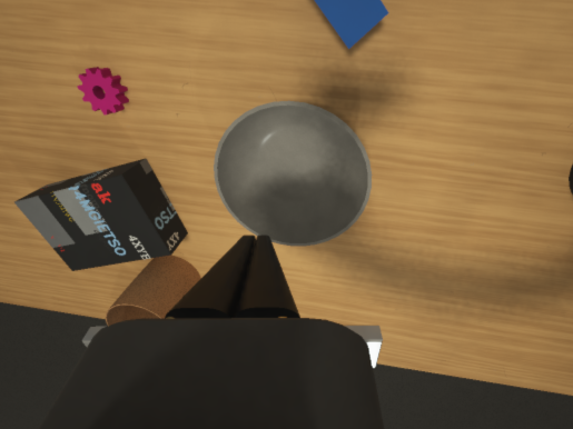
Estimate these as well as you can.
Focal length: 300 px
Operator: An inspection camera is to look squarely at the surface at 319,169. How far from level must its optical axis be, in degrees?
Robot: 89
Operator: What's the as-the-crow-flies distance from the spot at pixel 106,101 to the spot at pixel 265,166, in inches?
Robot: 5.8
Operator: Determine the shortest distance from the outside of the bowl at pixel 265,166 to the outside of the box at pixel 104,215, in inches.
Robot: 3.2
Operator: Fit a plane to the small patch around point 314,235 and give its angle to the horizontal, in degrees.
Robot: 71
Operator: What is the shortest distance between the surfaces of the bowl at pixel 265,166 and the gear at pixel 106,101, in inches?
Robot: 4.0
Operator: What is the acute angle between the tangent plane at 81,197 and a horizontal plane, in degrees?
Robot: 0
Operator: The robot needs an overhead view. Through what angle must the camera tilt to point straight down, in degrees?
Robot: 34
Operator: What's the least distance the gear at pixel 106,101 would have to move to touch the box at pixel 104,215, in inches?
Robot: 1.9
